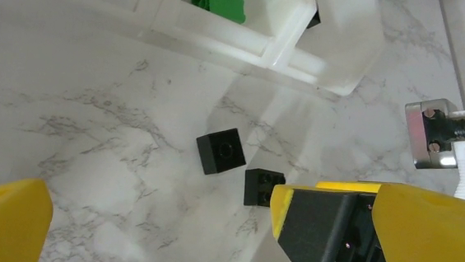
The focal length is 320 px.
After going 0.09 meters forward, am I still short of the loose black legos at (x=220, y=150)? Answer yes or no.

Yes

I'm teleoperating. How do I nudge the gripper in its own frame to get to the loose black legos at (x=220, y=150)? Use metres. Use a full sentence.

The TCP reaches the loose black legos at (x=220, y=150) after a tool-frame translation of 0.006 meters right, 0.093 meters down and 0.138 meters forward.

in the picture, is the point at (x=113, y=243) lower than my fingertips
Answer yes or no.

Yes.

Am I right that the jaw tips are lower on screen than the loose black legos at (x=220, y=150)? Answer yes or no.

Yes.

